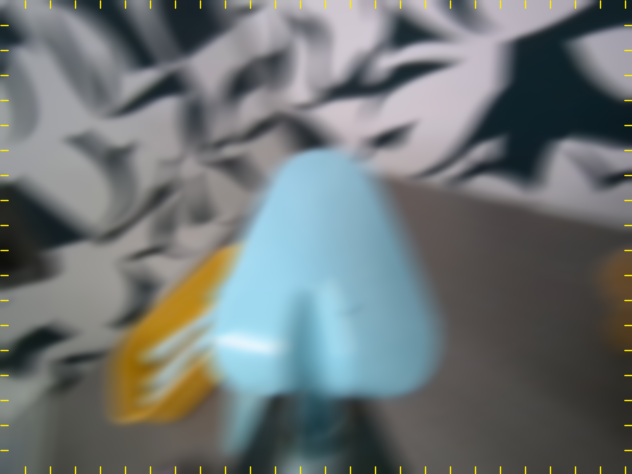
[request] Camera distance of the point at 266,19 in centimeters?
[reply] 50.8 cm
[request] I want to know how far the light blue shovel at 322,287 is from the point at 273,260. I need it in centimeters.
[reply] 2.0 cm
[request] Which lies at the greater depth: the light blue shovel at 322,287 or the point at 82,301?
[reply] the point at 82,301
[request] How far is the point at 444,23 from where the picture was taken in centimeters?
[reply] 31.4 cm
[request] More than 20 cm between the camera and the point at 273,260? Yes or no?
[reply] no
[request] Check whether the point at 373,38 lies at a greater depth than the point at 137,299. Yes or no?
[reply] no
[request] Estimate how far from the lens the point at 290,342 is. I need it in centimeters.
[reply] 7.3 cm
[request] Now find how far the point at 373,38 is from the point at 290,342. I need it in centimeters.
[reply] 43.9 cm
